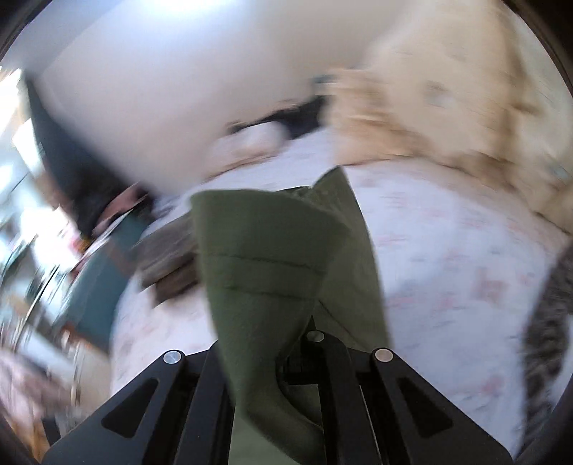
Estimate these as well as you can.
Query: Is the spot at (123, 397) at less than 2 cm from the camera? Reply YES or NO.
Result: NO.
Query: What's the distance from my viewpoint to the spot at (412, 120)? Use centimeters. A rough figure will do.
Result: The camera is 31 cm from the spot at (412, 120).
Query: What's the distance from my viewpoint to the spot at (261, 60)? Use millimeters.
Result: It's roughly 1200 mm from the lens.
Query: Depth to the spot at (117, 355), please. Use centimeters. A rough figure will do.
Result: Close to 42 cm.
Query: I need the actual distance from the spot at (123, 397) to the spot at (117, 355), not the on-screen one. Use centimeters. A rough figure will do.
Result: approx 61 cm
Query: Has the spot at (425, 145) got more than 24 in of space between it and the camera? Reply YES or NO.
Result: NO.
